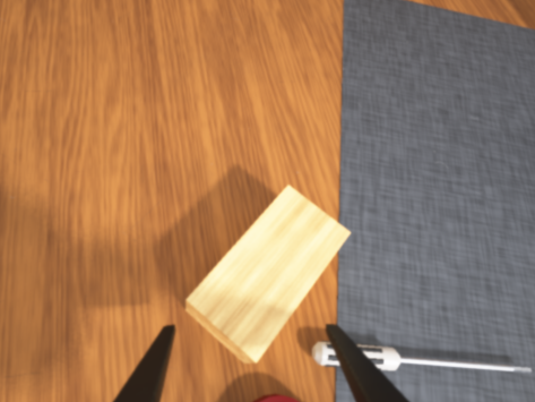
After going 20cm forward, am I still short of the spot at (5, 90)?
A) No
B) Yes
A

Quick sanity check: is the screwdriver at pixel (393, 359) closer than 5cm to the end effector tips?
A) No
B) Yes
A

Please check if the fingers are aligned to the block within 4.7cm.
A) No
B) Yes
B

Estimate how far the spot at (44, 84) sits to the left or right of the gripper tips.
A) 13cm to the right
B) 13cm to the left
B

